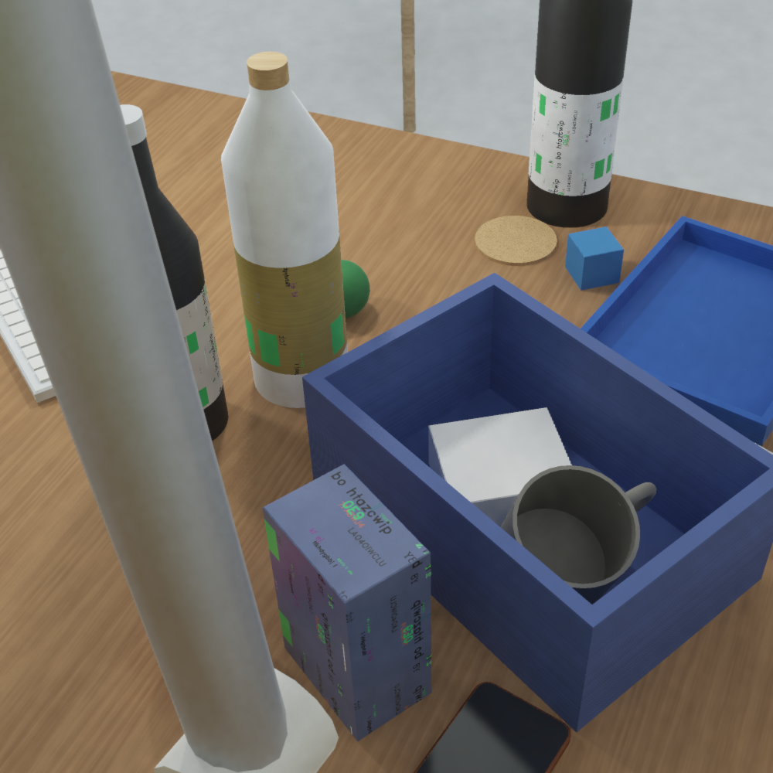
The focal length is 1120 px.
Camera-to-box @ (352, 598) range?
That's 25.9 inches.
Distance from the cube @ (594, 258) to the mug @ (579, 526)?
Best guess: 13.7 inches.
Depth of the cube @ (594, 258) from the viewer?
The cube @ (594, 258) sits about 43.0 inches away.
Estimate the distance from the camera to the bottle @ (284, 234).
Maybe 34.6 inches.
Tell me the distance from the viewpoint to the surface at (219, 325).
43.1 inches.
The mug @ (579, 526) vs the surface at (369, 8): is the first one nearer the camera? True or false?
True
